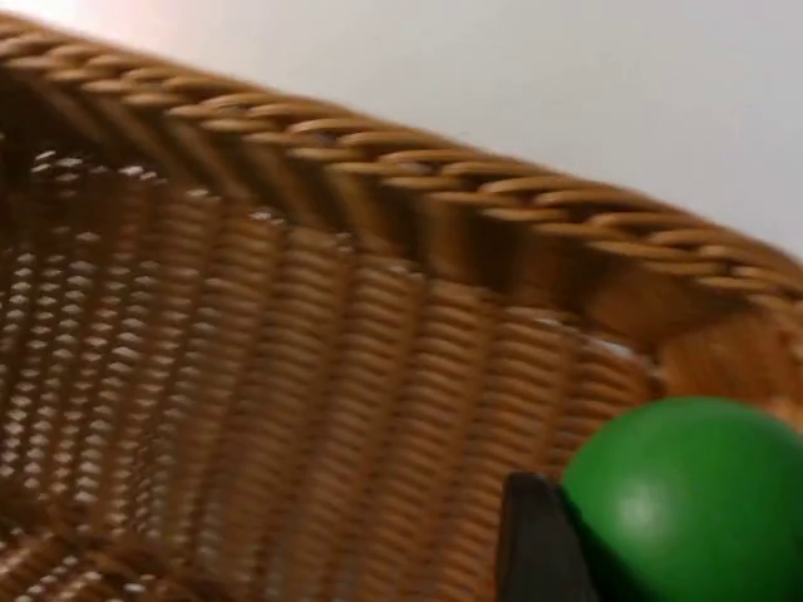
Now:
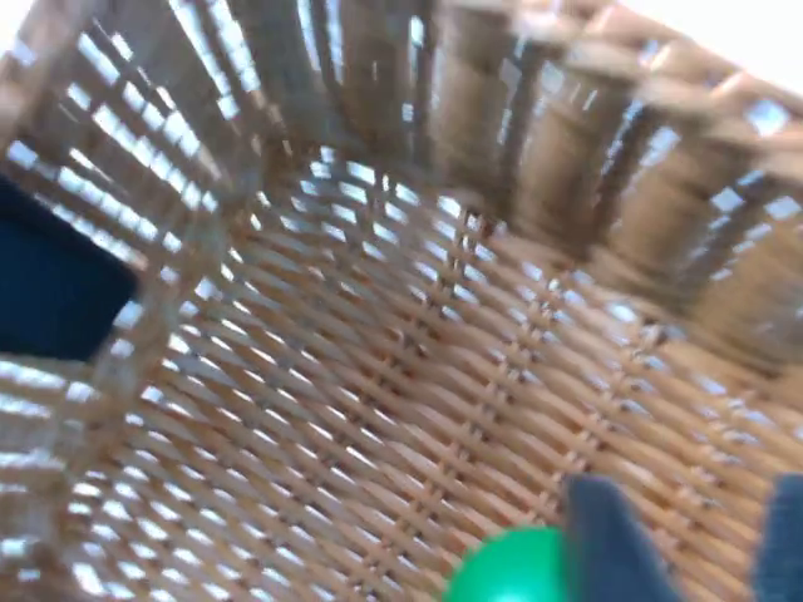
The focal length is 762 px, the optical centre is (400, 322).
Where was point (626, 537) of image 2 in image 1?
on the gripper
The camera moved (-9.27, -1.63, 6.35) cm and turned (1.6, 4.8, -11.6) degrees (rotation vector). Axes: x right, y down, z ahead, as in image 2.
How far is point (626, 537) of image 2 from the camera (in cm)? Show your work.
In image 1: it moves with the camera, so can't triangulate
Depth ≈ 9.7 cm
